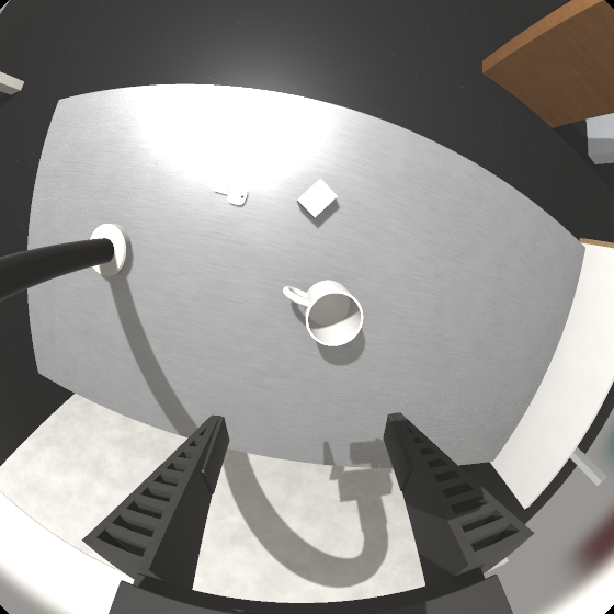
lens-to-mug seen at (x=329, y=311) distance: 408 mm
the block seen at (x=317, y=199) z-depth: 348 mm
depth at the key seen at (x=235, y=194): 354 mm
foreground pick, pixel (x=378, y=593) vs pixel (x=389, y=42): pixel (x=378, y=593)
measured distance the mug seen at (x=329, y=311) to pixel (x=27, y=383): 2264 mm
